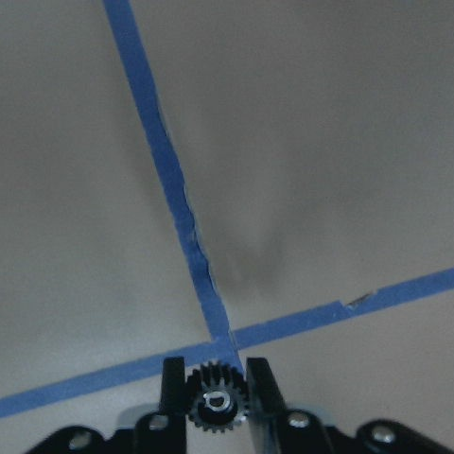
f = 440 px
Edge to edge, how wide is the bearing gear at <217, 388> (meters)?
0.018
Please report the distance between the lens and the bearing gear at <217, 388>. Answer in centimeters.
13.8
